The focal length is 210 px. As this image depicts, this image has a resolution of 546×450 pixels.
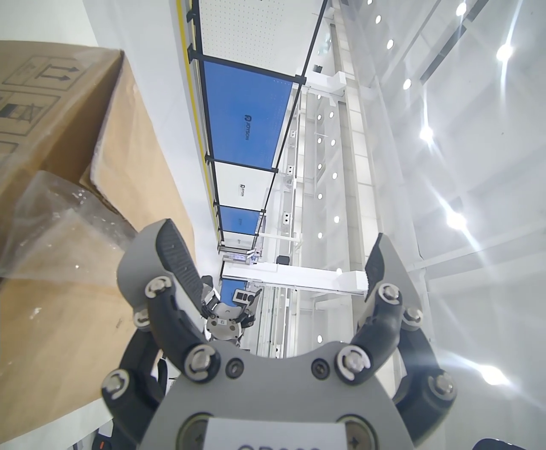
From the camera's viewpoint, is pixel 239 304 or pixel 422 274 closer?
pixel 239 304

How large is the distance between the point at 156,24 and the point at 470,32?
667.0 cm

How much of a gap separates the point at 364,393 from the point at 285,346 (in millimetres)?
9738

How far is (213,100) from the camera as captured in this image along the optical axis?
7.800 feet

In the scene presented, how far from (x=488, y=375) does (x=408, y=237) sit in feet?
12.504

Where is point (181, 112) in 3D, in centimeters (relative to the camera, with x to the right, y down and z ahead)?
(-98.8, -113.9, 200.0)

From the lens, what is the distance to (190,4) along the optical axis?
1626mm

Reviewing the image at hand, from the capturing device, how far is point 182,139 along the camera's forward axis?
2.184m

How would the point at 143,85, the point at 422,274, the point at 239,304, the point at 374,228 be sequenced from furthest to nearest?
1. the point at 374,228
2. the point at 422,274
3. the point at 143,85
4. the point at 239,304

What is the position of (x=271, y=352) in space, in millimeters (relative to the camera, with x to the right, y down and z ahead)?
(-305, 5371, 8467)

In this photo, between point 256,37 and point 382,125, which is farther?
point 382,125

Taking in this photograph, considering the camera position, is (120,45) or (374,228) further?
(374,228)

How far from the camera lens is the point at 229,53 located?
1907mm

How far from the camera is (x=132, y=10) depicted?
1038mm

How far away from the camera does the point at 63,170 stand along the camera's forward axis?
109 millimetres

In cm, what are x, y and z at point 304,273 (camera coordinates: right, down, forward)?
(88.9, 168.4, 712.6)

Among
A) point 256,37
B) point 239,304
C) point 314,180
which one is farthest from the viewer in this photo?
point 314,180

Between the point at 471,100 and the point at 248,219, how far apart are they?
19.443 ft

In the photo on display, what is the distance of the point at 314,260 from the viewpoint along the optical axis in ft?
28.119

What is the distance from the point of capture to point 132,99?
15.4 cm

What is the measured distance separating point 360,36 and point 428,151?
5735mm

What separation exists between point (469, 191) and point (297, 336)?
763.4 centimetres

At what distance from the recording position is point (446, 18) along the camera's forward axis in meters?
4.449
